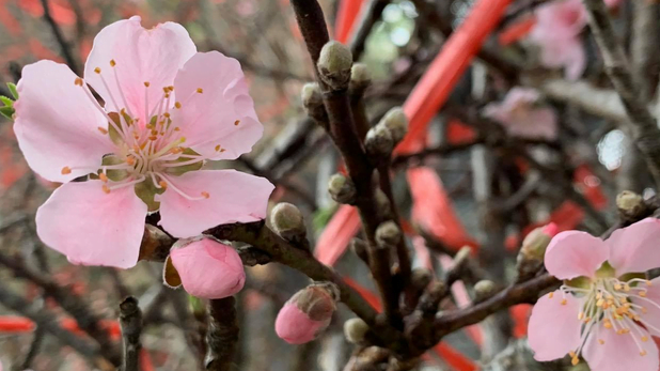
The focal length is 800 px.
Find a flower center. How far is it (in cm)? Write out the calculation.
Pixel: (142, 138)
Edges: (96, 67), (190, 199)
Span in the image = √((190 - 96)² + (199 - 67)²) = 162 px
Real span ≈ 2.7 cm
Depth = focal length × real span / span in the image = 800 × 2.7 / 162 = 13.3 cm
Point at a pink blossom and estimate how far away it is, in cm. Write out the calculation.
Pixel: (138, 141)
Edges: (42, 176), (253, 102)
Span in the image = √((253 - 42)² + (176 - 102)²) = 224 px
Real span ≈ 3.6 cm
Depth = focal length × real span / span in the image = 800 × 3.6 / 224 = 12.9 cm
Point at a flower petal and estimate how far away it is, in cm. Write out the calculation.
Pixel: (58, 124)
Edges: (34, 62), (77, 178)
Span in the image = √((77 - 34)² + (178 - 62)²) = 124 px
Real span ≈ 1.9 cm
Depth = focal length × real span / span in the image = 800 × 1.9 / 124 = 12.3 cm
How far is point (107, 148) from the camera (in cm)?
13.3
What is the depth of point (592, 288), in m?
0.151
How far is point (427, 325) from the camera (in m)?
0.150
